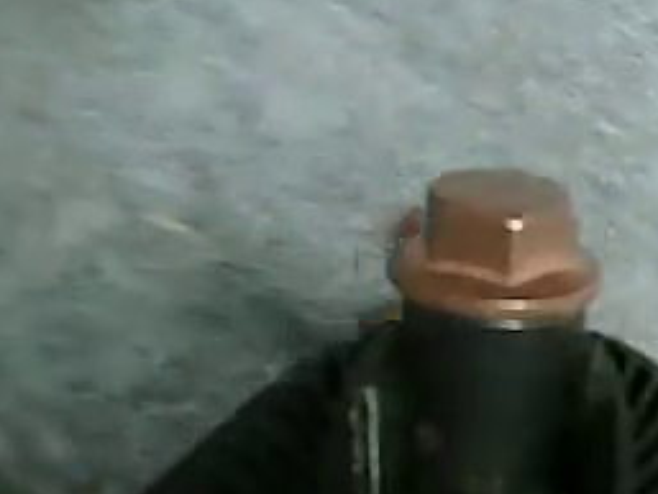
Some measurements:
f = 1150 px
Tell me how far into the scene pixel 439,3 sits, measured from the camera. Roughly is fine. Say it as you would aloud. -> Two hundred ninety-seven millimetres
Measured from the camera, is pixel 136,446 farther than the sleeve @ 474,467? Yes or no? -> Yes
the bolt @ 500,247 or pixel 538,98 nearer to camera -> The bolt @ 500,247
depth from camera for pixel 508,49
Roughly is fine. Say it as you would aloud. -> Two hundred ninety millimetres
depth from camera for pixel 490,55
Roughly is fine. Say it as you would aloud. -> Two hundred eighty-eight millimetres
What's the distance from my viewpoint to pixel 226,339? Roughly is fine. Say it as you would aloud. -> Two hundred twenty millimetres
